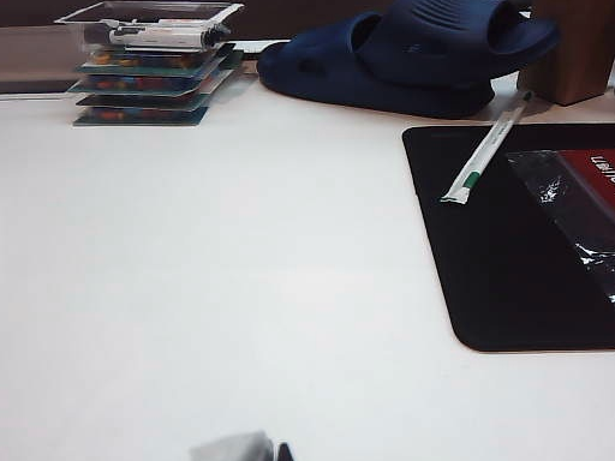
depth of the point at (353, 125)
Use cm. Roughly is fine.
54 centimetres
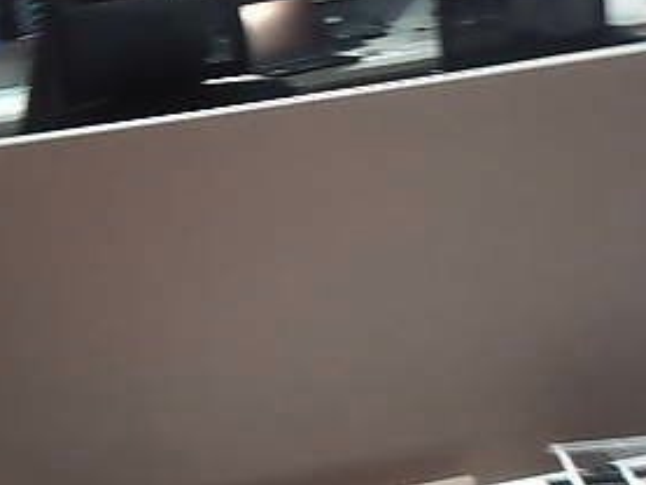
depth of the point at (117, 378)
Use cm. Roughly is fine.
74 centimetres
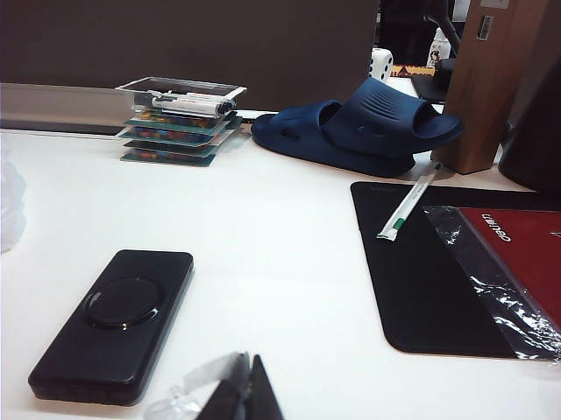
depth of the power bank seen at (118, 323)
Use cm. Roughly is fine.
28 centimetres
